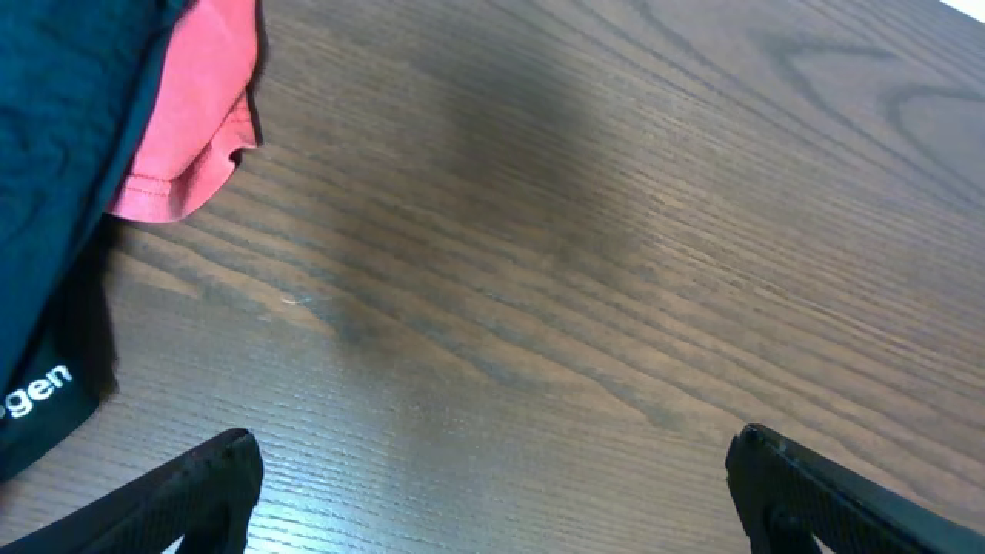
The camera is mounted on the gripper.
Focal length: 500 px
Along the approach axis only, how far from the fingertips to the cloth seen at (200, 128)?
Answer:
5.6 inches or so.
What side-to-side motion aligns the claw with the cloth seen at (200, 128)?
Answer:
It's 4.9 inches to the left.
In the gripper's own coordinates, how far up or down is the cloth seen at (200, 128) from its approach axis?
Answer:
Move 1.5 inches up.
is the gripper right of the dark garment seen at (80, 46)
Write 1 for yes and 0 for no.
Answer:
1
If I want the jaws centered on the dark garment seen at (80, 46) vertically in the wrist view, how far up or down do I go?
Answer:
I'd say 2.7 inches up.
